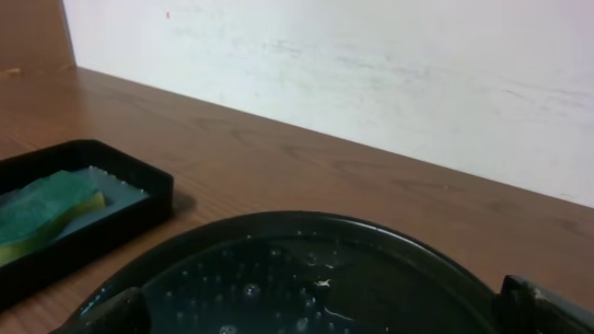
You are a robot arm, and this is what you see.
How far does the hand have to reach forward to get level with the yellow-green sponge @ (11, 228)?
20.4 centimetres
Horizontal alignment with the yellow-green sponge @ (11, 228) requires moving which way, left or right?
left
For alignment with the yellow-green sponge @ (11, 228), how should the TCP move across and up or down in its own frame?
left: 28.0 centimetres, down: 10.3 centimetres
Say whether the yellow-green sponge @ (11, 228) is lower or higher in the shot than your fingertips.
higher
